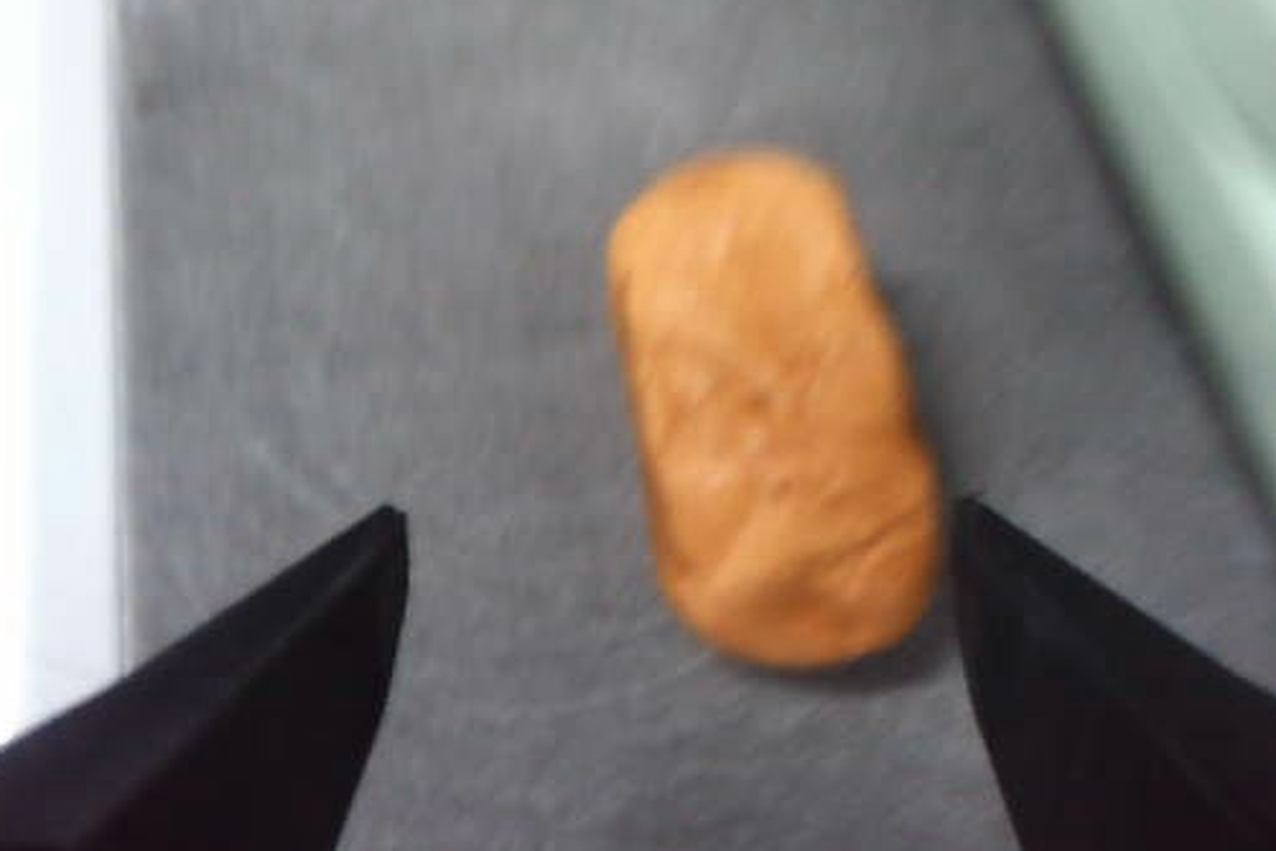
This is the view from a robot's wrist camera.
Prompt: What does the potato at (x=772, y=403) measure lengthwise? Write numbers in words.
Response: Nine centimetres.

Prompt: What width must the gripper clear to close on the potato at (x=772, y=403)? Write numbers in words.
Response: Five centimetres.

